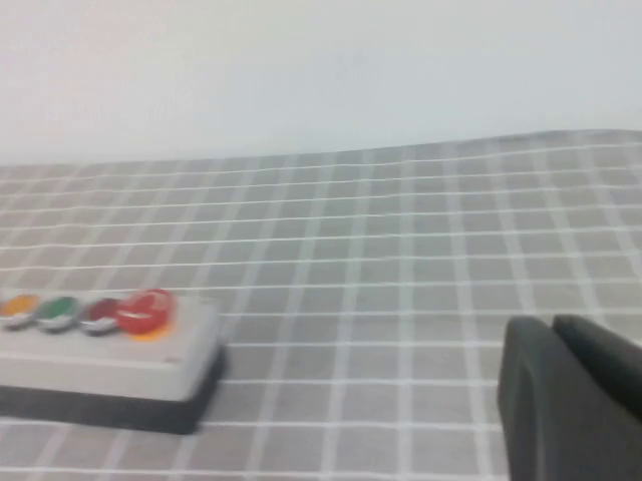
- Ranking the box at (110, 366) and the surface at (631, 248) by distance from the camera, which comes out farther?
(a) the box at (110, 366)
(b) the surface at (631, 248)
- (b) the surface at (631, 248)
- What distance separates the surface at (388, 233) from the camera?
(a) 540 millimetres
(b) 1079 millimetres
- (a) 540 millimetres
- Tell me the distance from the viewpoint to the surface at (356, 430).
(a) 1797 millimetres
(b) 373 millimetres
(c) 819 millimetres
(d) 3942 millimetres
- (b) 373 millimetres
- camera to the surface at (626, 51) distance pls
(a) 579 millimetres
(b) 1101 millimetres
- (a) 579 millimetres
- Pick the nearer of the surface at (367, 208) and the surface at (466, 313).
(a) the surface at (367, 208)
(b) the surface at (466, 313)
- (b) the surface at (466, 313)
